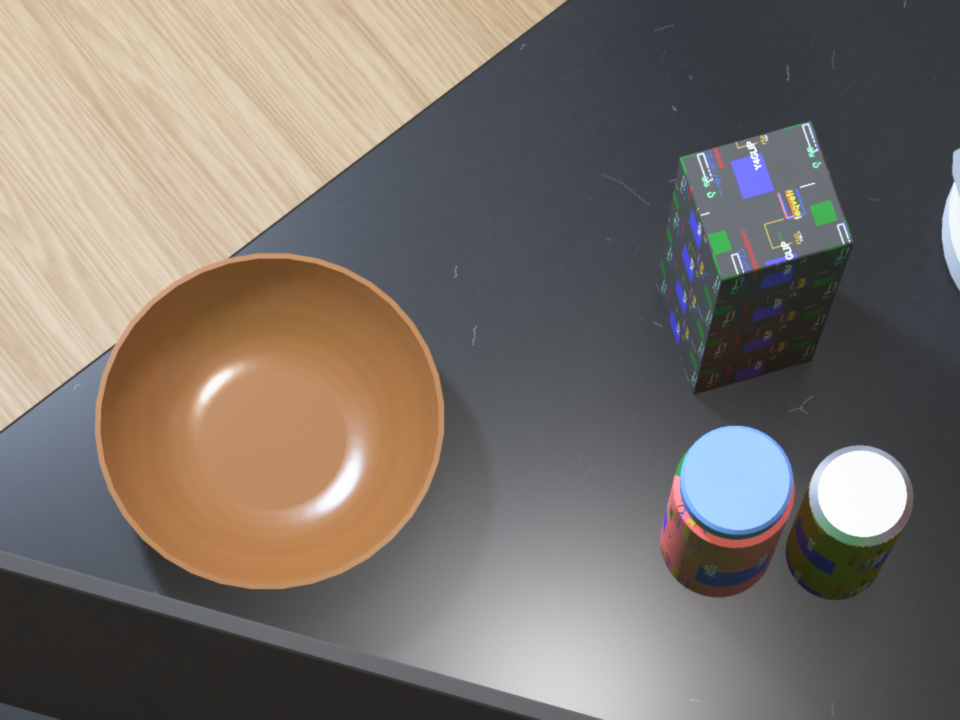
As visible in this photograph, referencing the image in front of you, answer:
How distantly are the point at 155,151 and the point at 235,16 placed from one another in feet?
0.454

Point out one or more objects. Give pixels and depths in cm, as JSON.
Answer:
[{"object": "bowl", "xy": [269, 421], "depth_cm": 175.0}, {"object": "box", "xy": [752, 256], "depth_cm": 156.7}]

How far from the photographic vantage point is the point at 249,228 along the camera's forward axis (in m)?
2.630

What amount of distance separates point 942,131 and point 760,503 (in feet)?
1.041

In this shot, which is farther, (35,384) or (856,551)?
(35,384)

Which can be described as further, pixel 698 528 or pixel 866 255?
pixel 866 255

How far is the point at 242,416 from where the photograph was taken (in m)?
1.751

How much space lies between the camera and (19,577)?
4.190 feet

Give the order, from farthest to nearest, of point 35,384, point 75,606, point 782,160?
point 35,384, point 782,160, point 75,606

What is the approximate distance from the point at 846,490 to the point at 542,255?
26.5 centimetres

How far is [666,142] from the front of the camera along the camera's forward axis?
1803mm

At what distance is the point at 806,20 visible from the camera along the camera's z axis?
1825 millimetres

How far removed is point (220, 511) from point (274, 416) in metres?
0.062

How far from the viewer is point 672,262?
170.0cm

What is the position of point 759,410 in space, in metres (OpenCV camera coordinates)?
(0.155, 0.028, 1.757)

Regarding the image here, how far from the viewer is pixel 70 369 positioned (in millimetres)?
2594

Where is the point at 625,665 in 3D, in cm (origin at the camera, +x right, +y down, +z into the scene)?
(7.9, 16.6, 171.5)

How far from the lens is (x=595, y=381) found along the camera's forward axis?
5.780 ft
